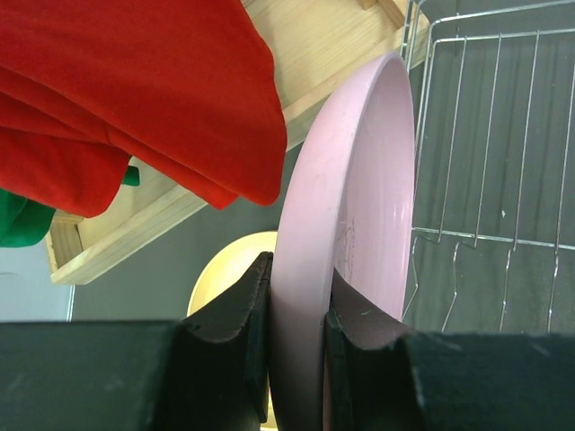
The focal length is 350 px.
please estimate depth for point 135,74 192 mm
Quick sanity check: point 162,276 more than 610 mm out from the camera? No
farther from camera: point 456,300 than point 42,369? Yes
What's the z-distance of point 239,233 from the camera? 436 mm
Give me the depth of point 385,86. 168 mm
